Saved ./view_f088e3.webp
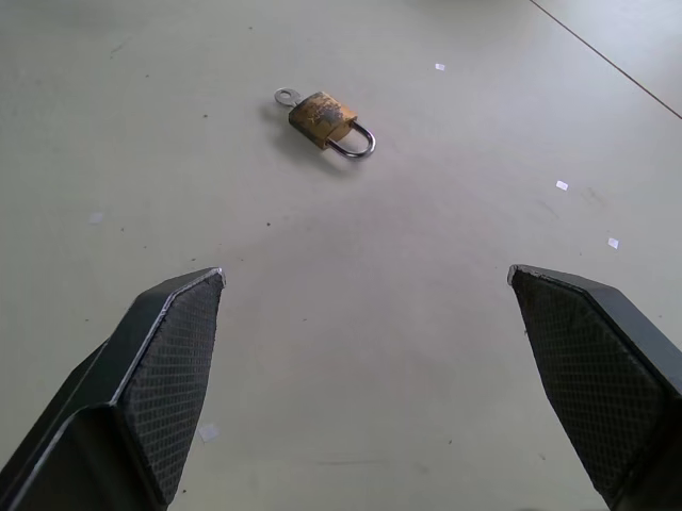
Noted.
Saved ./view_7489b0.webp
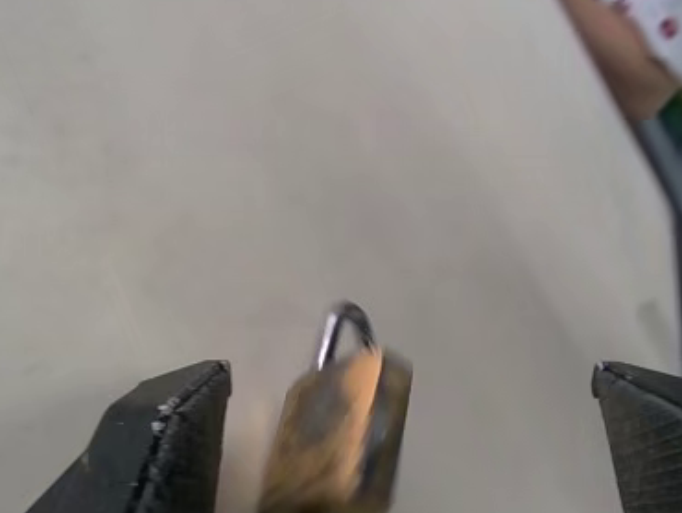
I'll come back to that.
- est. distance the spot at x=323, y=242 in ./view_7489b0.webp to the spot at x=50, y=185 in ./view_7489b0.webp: 5.8 centimetres
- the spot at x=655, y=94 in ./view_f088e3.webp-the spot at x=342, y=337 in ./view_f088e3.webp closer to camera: the spot at x=342, y=337 in ./view_f088e3.webp
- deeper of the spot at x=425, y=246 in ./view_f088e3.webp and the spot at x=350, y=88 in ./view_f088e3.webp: the spot at x=350, y=88 in ./view_f088e3.webp
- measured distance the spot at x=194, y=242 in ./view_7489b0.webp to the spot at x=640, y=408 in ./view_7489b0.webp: 7.5 centimetres
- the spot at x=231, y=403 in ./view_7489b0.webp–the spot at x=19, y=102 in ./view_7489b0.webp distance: 5.6 centimetres
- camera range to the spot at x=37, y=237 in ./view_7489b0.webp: 10.3 centimetres
